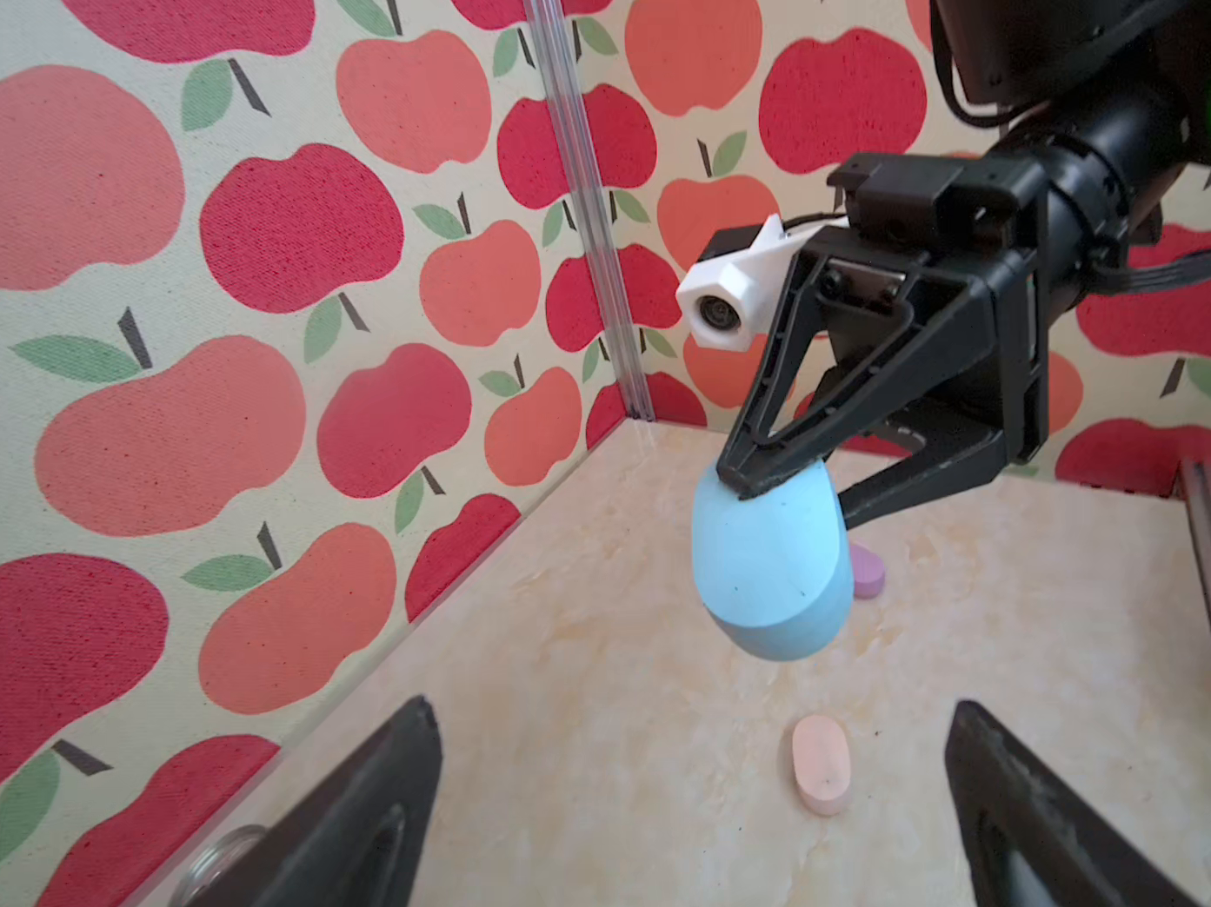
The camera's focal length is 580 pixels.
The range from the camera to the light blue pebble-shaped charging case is 138 mm.
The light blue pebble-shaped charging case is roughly 38 mm across.
